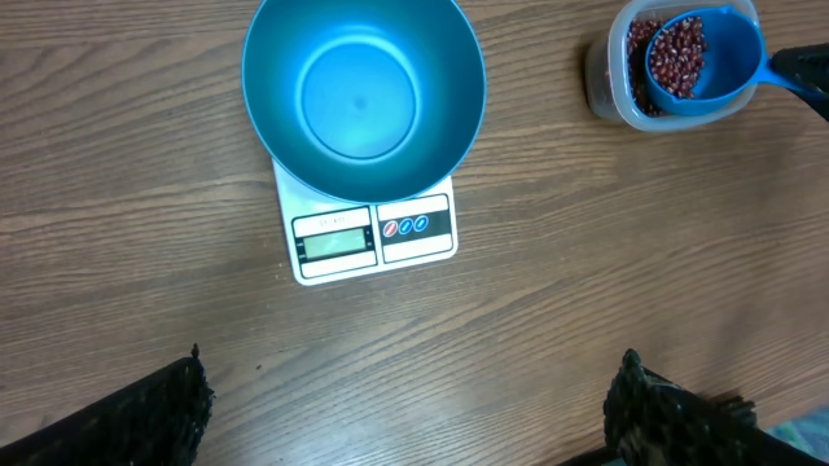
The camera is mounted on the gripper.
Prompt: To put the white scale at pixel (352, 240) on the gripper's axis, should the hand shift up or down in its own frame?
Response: down

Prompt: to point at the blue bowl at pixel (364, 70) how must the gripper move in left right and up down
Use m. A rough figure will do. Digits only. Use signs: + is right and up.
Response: -0.04, +0.04

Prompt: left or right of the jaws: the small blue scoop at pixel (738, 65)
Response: right

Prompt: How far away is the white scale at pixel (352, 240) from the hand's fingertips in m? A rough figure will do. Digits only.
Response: 0.28

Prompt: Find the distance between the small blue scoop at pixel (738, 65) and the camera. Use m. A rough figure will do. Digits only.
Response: 0.37

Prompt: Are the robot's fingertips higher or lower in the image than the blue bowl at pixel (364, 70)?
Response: lower

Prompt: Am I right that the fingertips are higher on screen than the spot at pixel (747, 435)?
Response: yes

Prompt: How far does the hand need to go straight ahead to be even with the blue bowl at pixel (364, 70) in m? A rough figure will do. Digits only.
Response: 0.30

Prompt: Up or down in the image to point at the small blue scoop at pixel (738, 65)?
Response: up

